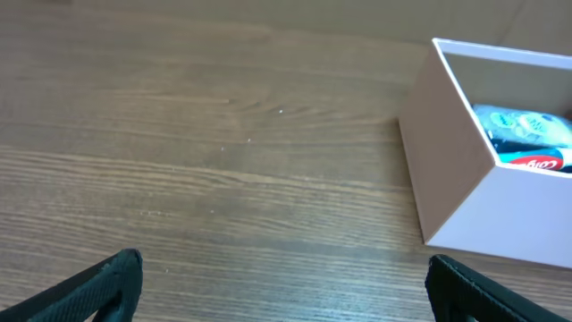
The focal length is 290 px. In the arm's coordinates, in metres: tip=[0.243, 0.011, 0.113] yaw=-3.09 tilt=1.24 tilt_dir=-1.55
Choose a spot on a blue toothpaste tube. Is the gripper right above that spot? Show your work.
Blue toothpaste tube: pixel (550, 159)
Spot straight below the gripper: below the picture
Error right in the picture: about 0.254 m
Error up in the picture: about 0.150 m
Picture right, in the arm's axes = (cos(yaw), sin(yaw)) = (cos(-3.09), sin(-3.09)) = (-0.999, -0.052)
Picture up, in the arm's axes = (-sin(yaw), cos(yaw)) = (0.052, -0.999)
Move = error right * picture right + error up * picture up = 0.254 * (-0.999, -0.052) + 0.150 * (0.052, -0.999) = (-0.246, -0.163) m
Goal = tip + move = (0.243, 0.011) + (-0.246, -0.163) = (-0.003, -0.152) m
Distance to move = sqrt((-0.246)^2 + (-0.163)^2) = 0.295 m
Lined up (within 0.02 m)? 0.295 >= 0.02, so no
